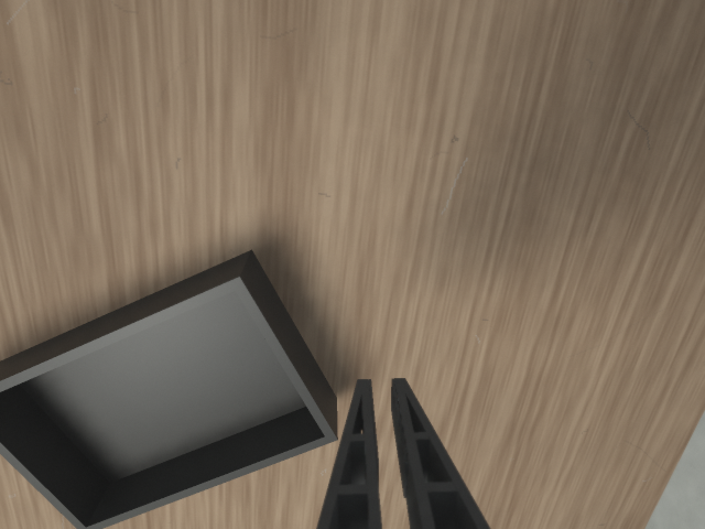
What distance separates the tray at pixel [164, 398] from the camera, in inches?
8.4 inches
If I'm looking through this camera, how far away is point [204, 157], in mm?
173 millimetres
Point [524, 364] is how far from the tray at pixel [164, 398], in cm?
17.5 centimetres
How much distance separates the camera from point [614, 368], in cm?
22.2 centimetres
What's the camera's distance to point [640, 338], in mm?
215 millimetres
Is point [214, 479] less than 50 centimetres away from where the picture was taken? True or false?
true
